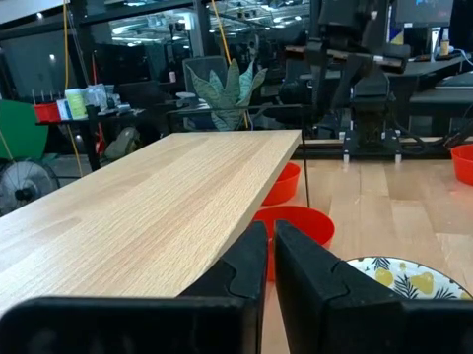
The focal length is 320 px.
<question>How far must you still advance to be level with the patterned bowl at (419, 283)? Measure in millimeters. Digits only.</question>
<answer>141</answer>
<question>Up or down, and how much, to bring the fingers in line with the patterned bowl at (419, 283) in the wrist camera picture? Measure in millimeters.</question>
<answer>131 down</answer>
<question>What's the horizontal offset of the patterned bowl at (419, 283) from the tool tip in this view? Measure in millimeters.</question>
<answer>151 right</answer>
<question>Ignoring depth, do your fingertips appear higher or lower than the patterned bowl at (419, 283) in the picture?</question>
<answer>higher</answer>
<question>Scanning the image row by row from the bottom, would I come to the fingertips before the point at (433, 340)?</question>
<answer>no</answer>
